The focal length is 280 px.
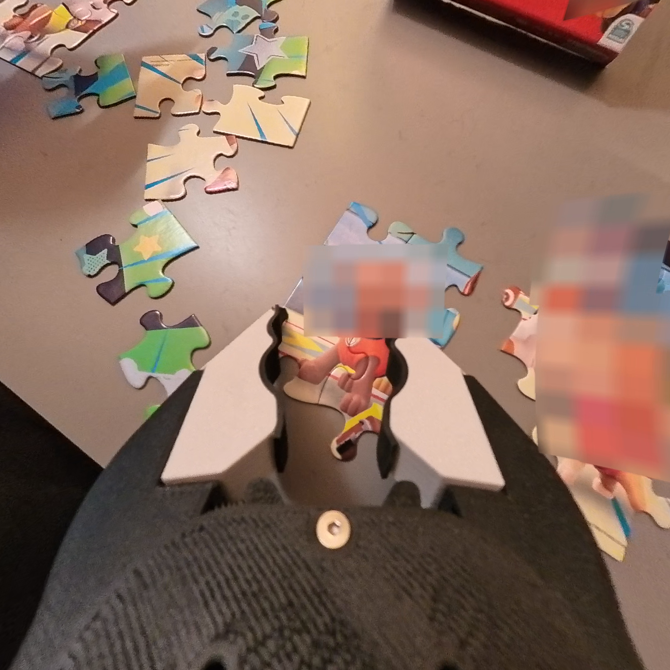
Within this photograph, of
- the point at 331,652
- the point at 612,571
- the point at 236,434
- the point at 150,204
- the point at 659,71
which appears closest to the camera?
the point at 331,652

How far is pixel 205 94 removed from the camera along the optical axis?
0.20m

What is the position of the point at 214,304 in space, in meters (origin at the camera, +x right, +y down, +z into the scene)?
(-0.068, -0.017, 0.159)

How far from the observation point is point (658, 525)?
5.06 inches

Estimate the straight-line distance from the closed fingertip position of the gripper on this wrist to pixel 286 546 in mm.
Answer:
117

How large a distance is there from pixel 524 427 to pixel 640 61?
292 mm

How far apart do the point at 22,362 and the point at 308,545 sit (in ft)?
0.63

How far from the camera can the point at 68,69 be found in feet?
0.68

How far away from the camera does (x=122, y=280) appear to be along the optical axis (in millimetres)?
163

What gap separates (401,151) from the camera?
0.617ft

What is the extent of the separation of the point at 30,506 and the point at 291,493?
0.11 metres

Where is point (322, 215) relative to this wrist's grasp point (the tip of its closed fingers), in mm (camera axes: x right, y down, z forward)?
(-8, -60, 22)

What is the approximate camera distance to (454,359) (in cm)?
15.1

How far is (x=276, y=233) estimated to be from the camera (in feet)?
0.56

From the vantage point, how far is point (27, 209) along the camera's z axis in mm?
176

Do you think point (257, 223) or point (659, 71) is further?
point (659, 71)

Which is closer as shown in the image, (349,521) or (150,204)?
(349,521)

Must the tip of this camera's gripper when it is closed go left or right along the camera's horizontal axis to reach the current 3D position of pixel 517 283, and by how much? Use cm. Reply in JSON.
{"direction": "right", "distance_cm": 10.5}

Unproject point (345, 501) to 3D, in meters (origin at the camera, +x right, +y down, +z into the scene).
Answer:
(0.005, 0.079, 0.132)

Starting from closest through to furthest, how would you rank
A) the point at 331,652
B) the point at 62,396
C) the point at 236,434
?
1. the point at 331,652
2. the point at 236,434
3. the point at 62,396

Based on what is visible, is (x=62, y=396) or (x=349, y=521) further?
(x=62, y=396)

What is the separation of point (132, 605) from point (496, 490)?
6.7cm

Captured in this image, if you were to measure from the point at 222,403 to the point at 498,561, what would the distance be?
0.07 metres

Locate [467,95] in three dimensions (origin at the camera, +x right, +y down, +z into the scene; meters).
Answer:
(0.094, -0.171, 0.201)

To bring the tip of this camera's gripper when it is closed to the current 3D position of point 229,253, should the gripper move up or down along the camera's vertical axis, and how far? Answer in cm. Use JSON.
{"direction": "up", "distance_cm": 3.4}

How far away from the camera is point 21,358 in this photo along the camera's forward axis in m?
0.15

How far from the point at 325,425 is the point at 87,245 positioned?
0.581ft
